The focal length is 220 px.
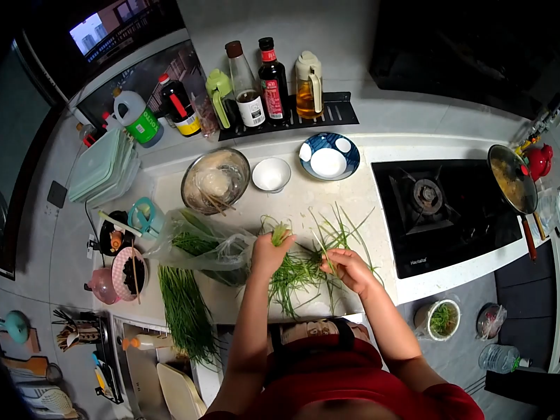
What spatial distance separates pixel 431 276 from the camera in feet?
1.854

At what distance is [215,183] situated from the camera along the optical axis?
0.752 m

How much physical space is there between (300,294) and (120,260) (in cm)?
69.9

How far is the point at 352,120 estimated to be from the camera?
556 millimetres

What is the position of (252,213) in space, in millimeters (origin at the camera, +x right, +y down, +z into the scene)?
(-93, 12, 737)

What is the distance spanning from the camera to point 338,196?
724 millimetres

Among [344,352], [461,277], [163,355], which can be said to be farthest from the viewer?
[163,355]

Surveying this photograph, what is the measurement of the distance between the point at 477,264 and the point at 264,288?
80.0 cm

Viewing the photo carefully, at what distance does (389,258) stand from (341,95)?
533mm

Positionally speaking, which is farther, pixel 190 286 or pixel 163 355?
pixel 163 355

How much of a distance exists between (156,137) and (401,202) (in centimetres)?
97.9

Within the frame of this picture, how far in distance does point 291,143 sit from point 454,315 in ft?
4.712

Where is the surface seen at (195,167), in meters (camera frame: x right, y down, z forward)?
(-0.327, -0.160, 0.772)

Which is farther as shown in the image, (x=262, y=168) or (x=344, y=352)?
(x=262, y=168)

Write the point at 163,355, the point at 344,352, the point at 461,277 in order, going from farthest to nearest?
the point at 163,355 > the point at 461,277 > the point at 344,352

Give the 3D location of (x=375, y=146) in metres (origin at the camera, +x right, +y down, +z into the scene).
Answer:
(0.365, -0.248, 0.754)

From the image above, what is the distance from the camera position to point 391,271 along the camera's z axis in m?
0.594

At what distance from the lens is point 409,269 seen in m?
0.584

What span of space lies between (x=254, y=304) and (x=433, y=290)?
23.25 inches

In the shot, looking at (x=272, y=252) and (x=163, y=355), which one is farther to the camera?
(x=163, y=355)

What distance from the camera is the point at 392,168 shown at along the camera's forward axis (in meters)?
0.710

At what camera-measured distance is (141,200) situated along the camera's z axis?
749 millimetres

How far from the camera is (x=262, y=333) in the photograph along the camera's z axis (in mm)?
361
